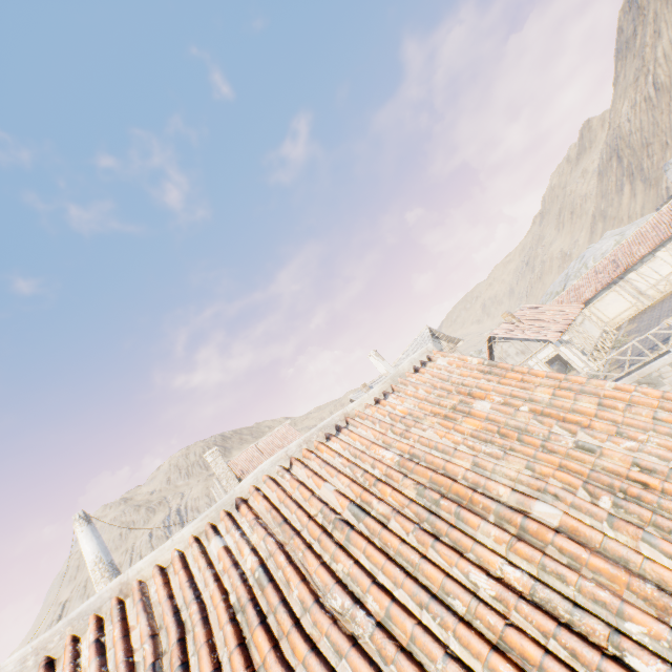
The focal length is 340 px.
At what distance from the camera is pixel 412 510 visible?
3.10 meters

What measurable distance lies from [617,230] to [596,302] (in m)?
21.3

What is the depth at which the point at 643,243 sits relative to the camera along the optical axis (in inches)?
957

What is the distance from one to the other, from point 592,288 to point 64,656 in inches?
1321

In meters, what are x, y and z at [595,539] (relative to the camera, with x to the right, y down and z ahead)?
(1.91, 1.49, 2.46)

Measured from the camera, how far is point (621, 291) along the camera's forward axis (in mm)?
25625

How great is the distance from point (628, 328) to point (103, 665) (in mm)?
31052

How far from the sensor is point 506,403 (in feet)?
13.4

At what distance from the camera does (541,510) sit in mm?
2770

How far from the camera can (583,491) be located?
2.81 m

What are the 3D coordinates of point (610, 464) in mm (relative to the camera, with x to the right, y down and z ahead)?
(2385, 1117, 2918)

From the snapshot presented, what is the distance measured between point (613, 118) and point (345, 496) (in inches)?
3936

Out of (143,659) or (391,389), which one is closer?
(143,659)

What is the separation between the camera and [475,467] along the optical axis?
3361mm

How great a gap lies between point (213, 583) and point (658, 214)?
34876mm

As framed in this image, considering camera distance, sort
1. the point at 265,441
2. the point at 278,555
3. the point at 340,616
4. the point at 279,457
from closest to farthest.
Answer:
the point at 340,616 < the point at 278,555 < the point at 279,457 < the point at 265,441

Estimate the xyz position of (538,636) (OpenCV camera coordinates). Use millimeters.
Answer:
(1249, 1859, 2076)

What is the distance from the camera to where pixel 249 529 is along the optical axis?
3443 mm

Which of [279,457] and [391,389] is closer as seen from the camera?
[279,457]

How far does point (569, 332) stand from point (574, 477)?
23.3 meters

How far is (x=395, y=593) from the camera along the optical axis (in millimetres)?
2537

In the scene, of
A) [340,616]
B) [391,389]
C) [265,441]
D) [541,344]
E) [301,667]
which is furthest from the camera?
[265,441]

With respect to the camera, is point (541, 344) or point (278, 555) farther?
point (541, 344)
